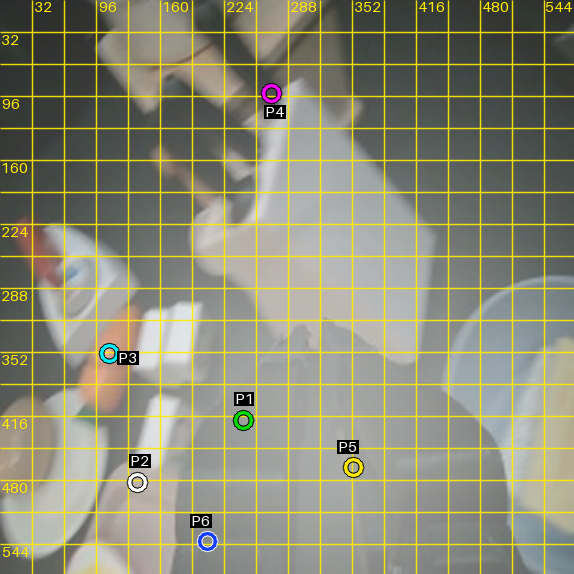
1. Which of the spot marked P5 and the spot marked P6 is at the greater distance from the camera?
The spot marked P5.
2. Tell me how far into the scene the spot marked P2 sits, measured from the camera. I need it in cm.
33.8 cm.
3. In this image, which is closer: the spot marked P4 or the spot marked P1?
The spot marked P1.
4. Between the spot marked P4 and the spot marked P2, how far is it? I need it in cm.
25.7 cm.
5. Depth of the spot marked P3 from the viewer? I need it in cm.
37.9 cm.
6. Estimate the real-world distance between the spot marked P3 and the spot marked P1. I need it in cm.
33.4 cm.
